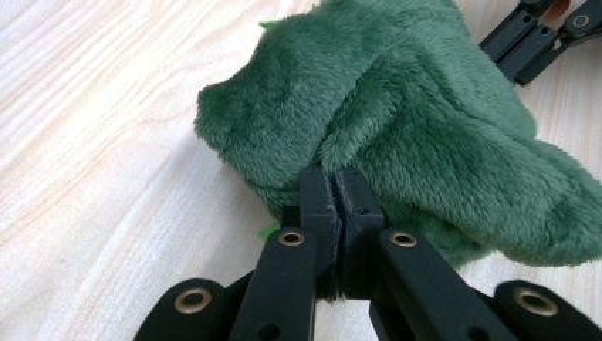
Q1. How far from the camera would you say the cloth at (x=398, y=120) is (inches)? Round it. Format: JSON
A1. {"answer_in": 4}

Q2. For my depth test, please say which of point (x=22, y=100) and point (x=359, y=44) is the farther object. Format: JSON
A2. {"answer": "point (x=22, y=100)"}

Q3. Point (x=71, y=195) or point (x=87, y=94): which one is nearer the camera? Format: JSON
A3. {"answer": "point (x=71, y=195)"}

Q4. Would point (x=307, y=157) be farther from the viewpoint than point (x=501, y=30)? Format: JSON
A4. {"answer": false}

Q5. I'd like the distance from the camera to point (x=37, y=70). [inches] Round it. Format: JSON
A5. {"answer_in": 6}

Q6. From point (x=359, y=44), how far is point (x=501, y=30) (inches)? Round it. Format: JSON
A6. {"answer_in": 3}

